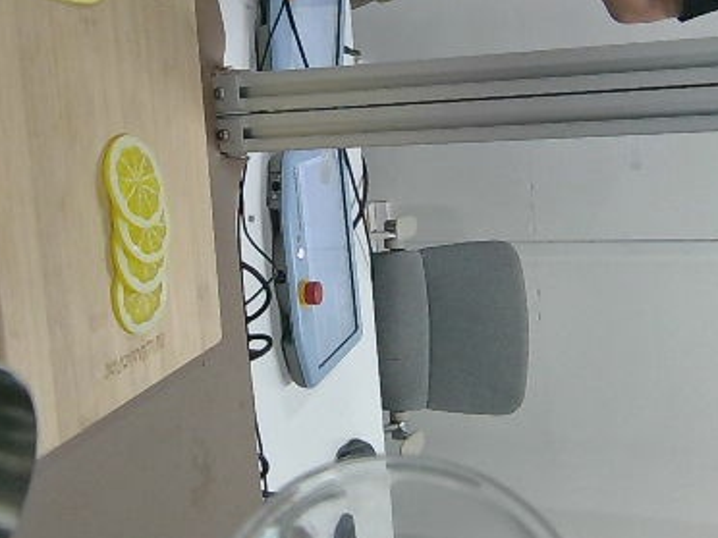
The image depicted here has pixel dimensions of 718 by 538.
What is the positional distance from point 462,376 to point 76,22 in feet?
6.287

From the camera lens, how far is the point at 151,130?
1.885 ft

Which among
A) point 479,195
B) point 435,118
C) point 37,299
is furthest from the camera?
point 479,195

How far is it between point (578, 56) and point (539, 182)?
2.008m

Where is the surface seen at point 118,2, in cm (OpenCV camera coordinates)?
(-14.8, -16.4, 53.4)

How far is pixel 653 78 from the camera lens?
0.593 metres

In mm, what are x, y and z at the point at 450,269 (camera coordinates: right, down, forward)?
(232, -2, 2297)

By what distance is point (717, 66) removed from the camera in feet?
1.906

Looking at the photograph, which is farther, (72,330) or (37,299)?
(72,330)

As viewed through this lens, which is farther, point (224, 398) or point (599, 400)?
point (599, 400)

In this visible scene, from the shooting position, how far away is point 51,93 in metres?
0.473

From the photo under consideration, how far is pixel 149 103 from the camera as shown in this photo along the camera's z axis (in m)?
0.571

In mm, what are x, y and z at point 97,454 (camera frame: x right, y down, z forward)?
(-161, 114, 553)

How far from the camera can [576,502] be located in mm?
2778

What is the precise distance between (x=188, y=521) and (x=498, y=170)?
81.17 inches

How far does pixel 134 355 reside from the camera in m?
0.559

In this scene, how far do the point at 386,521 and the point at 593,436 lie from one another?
8.623 feet

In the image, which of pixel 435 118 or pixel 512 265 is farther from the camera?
pixel 512 265

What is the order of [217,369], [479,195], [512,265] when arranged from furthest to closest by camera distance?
[479,195] > [512,265] > [217,369]

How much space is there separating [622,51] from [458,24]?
2012mm

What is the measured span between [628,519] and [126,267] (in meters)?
2.500

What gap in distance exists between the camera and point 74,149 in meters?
0.495

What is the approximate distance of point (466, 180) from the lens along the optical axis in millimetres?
2639
